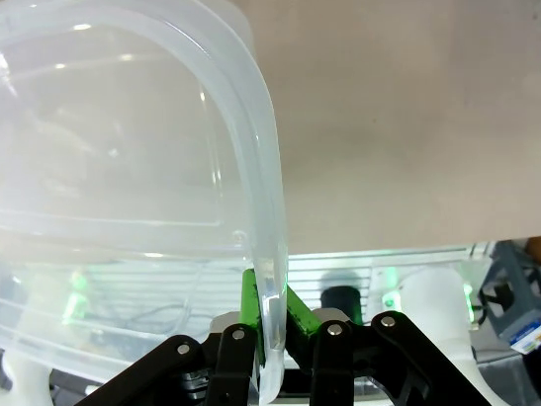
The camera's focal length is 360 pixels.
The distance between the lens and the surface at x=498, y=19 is 220 mm.
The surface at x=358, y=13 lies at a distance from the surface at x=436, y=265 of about 495 mm.
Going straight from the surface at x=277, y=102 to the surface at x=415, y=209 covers 180 mm.
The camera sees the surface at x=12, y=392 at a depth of 493 mm.
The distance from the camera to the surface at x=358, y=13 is 235 mm.
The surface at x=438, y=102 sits 274 mm from the camera.
